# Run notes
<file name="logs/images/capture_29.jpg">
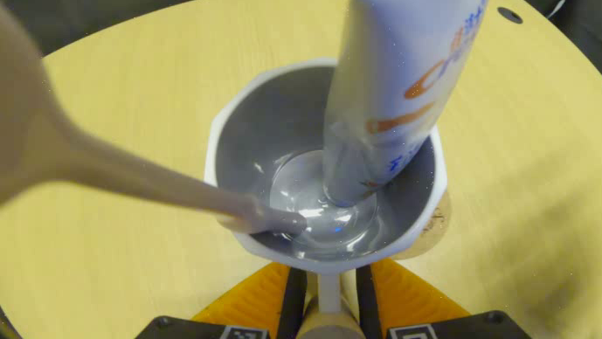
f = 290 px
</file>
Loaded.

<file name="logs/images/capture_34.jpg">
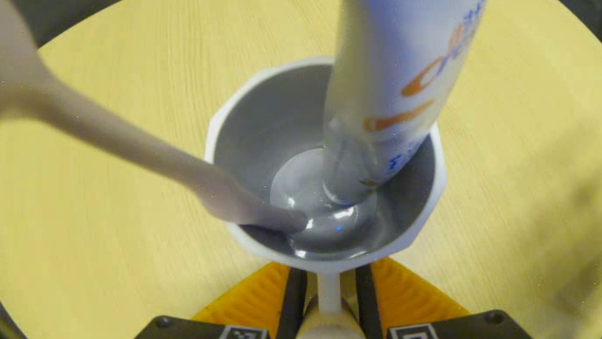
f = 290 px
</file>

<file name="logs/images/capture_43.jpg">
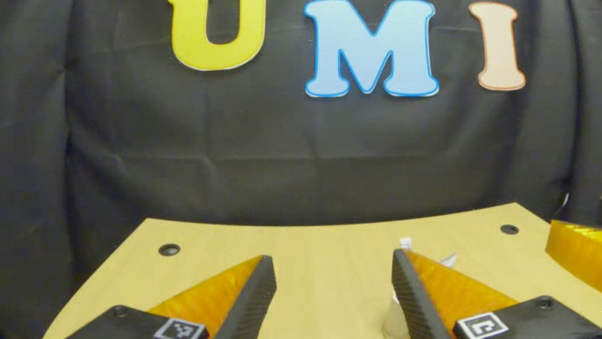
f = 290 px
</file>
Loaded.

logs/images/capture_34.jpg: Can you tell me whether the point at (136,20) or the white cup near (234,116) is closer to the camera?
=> white cup near (234,116)
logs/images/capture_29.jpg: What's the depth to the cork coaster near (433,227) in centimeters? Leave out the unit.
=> 22.1
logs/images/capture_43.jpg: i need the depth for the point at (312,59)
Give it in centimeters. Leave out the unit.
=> 70.9
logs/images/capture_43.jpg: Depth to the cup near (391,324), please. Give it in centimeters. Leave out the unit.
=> 36.8
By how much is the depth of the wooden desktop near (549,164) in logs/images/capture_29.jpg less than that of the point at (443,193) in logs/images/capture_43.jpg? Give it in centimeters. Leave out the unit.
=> 57.1
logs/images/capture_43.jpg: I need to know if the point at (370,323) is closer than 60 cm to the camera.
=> yes
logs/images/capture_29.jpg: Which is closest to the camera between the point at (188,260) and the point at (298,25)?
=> point at (188,260)
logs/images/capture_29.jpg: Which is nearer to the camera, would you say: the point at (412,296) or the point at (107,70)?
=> point at (412,296)
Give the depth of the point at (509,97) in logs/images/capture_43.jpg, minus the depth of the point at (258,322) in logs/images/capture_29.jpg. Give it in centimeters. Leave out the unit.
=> 57.9
